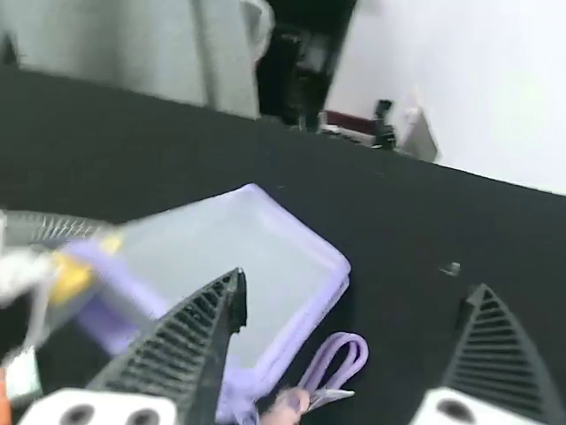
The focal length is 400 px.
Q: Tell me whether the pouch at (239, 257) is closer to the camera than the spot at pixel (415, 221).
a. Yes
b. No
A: a
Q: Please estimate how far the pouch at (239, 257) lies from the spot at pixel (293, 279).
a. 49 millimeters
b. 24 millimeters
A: a
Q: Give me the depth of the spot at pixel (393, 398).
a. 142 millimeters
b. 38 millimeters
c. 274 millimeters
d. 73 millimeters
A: c
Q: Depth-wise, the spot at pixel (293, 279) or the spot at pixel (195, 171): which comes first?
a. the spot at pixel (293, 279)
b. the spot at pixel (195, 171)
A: a
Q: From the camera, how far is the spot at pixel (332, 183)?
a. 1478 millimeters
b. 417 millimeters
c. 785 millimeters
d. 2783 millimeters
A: b
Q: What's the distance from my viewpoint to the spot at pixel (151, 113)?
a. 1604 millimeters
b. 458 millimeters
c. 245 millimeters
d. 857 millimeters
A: b
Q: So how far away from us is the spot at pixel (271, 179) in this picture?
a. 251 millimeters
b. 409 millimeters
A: b
